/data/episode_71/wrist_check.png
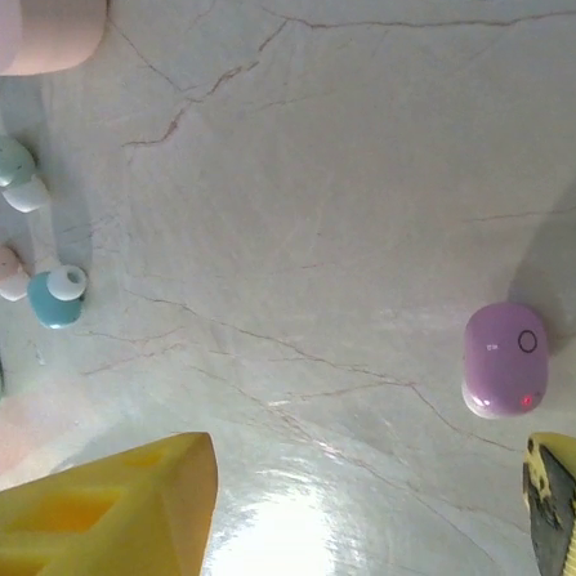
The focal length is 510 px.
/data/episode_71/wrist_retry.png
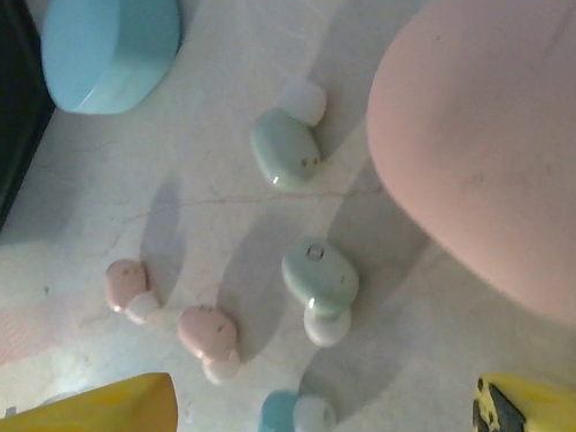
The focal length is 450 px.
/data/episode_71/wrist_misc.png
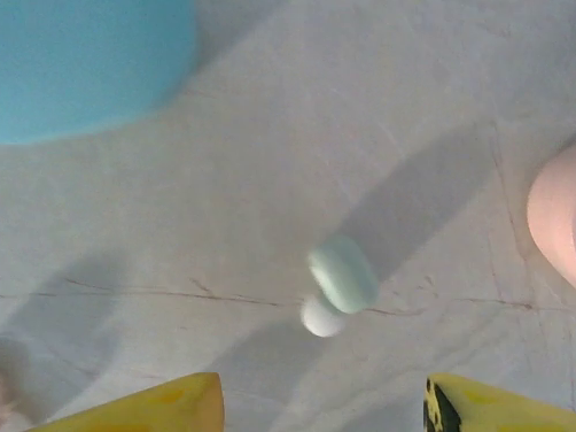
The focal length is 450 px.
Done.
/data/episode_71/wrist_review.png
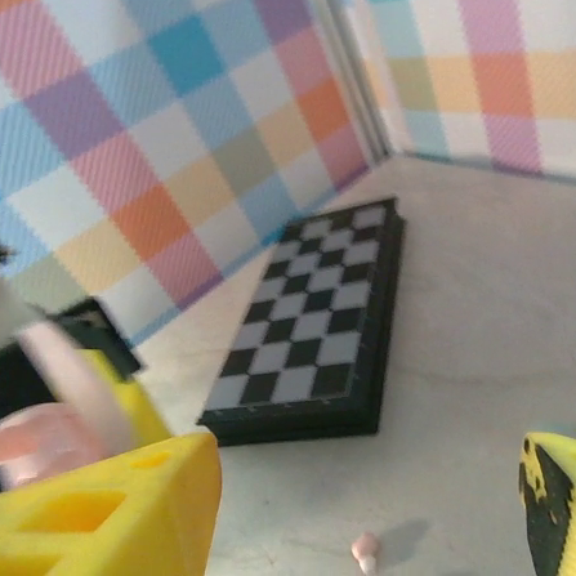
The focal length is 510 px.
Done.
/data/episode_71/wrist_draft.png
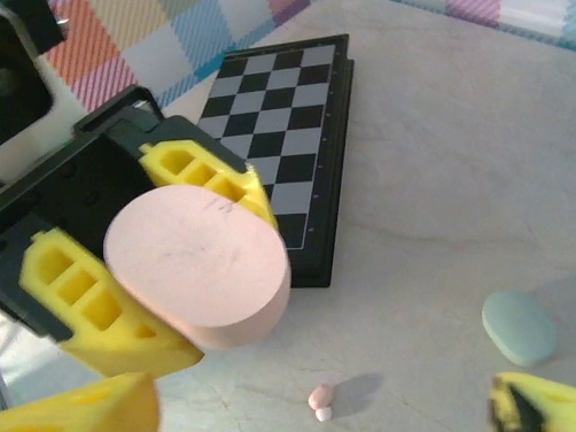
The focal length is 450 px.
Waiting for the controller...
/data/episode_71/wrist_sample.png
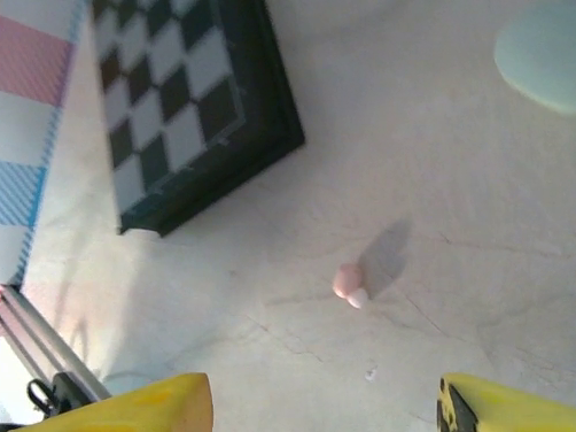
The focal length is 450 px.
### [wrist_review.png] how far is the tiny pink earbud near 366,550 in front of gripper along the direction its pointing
17.7 cm

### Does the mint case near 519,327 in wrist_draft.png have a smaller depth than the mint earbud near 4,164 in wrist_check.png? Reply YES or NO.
NO

